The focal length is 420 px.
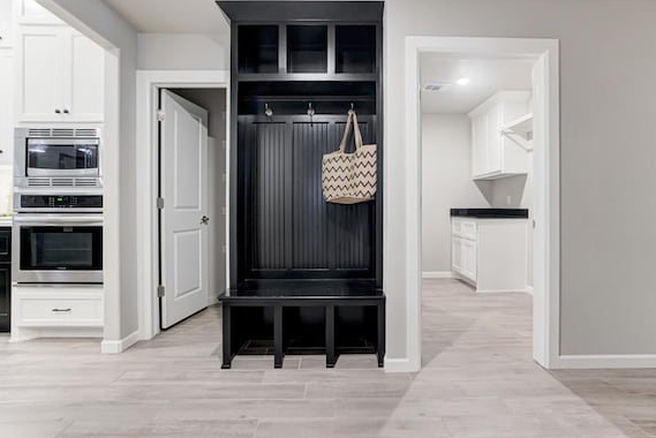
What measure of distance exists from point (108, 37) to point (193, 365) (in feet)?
7.61

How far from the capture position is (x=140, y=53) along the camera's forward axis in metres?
3.35

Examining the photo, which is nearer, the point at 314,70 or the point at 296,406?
the point at 296,406

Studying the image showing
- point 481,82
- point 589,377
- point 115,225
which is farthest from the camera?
point 481,82

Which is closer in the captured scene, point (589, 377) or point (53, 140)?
point (589, 377)

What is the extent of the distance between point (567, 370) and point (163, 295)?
3.04 m

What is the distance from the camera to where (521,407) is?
6.96 ft

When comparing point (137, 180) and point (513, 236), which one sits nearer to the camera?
point (137, 180)

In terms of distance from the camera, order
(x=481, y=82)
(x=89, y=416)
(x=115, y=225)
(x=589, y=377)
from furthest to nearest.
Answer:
(x=481, y=82)
(x=115, y=225)
(x=589, y=377)
(x=89, y=416)

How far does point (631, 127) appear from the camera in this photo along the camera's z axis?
2649 millimetres

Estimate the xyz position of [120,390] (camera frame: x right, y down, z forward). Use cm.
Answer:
(-117, 97, 241)

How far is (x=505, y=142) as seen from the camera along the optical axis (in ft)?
16.9

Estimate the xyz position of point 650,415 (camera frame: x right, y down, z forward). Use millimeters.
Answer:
(1588, 966, 2020)

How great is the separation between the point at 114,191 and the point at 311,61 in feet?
5.69

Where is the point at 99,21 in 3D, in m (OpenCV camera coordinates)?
(-1.53, -1.33, 2.82)

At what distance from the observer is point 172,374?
2.62 m

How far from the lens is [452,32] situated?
2613 mm

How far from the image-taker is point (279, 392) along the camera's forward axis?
2.34 m

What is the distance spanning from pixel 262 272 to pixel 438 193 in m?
3.93

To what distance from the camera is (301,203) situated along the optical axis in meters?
3.16

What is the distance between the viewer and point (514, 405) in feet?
7.04

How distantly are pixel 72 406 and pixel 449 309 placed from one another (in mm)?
3301

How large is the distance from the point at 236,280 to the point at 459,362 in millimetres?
1607
